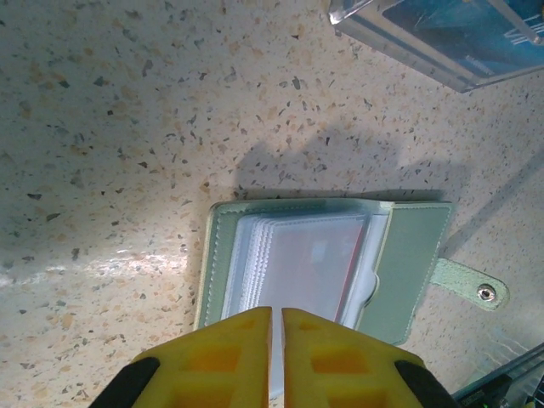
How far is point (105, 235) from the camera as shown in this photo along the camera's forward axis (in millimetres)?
108

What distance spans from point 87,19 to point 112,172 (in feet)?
0.139

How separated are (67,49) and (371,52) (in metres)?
0.112

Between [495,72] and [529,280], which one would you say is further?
[529,280]

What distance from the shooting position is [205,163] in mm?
117

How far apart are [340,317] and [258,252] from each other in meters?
0.075

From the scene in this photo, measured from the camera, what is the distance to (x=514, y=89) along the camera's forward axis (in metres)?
0.210

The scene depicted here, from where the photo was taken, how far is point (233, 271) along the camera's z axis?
0.415 ft

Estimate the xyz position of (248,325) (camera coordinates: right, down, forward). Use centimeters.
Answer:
(-0.6, 2.9, 7.9)

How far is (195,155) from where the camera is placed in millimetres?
115

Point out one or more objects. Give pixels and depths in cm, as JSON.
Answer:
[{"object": "blue credit card", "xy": [459, 25], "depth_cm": 13.5}]

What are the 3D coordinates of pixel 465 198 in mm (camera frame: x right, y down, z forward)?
(131, -3, 223)

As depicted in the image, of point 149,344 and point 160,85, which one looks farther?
point 149,344

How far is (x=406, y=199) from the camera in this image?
0.617ft

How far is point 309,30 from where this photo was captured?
12.1 cm

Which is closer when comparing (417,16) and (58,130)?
(58,130)

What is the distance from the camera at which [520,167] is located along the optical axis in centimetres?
25.2

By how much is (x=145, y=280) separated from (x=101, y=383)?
45 mm
